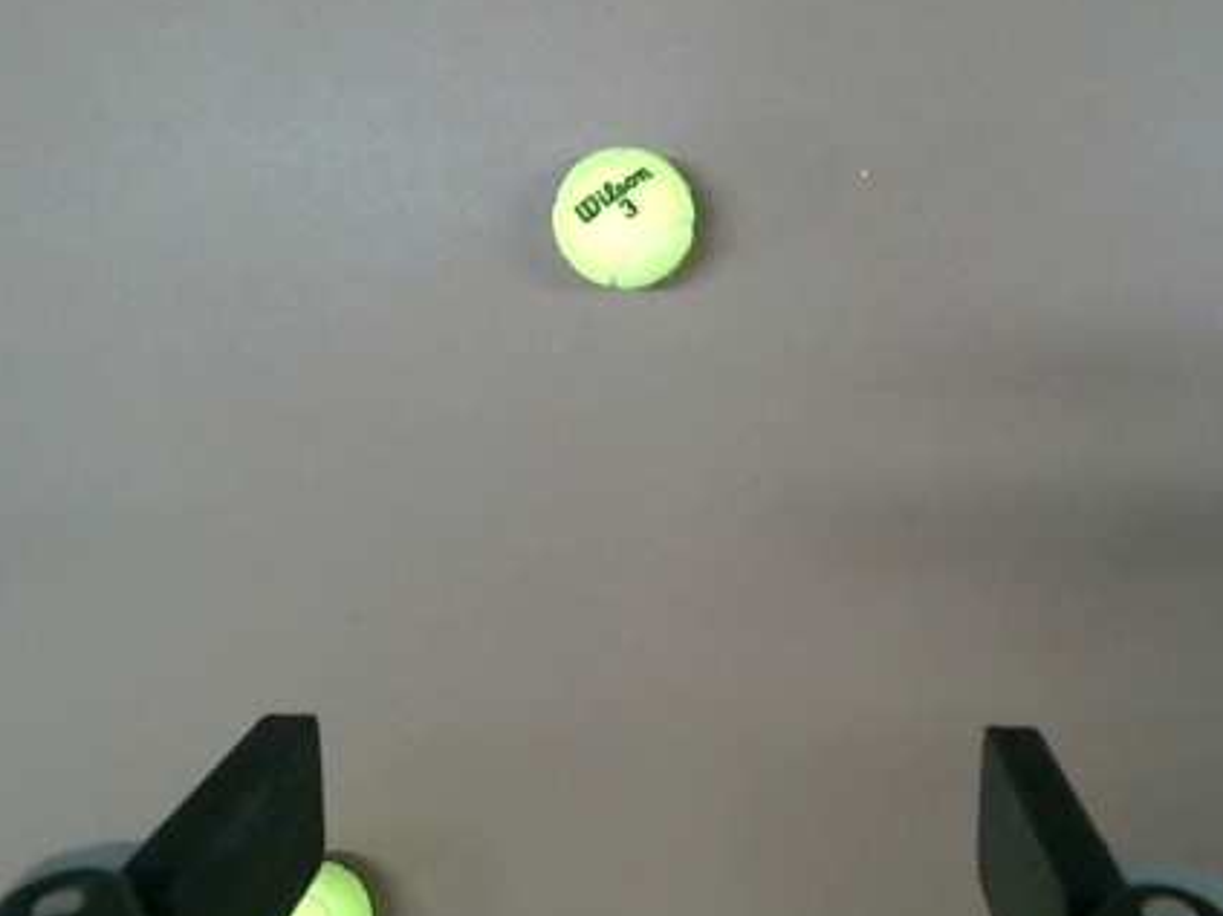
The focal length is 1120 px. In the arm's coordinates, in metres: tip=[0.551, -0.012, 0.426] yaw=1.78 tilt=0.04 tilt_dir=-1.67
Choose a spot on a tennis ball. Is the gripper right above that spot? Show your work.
Tennis ball: at (628, 206)
Spot straight below the gripper: (740, 421)
Error right in the image ≈ -0.048 m
Error up in the image ≈ 0.109 m
Image right, in the arm's axes = (cos(yaw), sin(yaw)) = (cos(1.78), sin(1.78)) = (-0.208, 0.978)
Image up, in the arm's axes = (-sin(yaw), cos(yaw)) = (-0.978, -0.208)
Move = error right * image right + error up * image up = -0.048 * (-0.208, 0.978) + 0.109 * (-0.978, -0.208) = (-0.097, -0.070) m
Goal = tip + move = (0.551, -0.012) + (-0.097, -0.070) = (0.454, -0.082) m
Length of the move = sqrt((-0.097)^2 + (-0.070)^2) = 0.120 m
Lined up (within 0.02 m)? 0.120 >= 0.02, so no
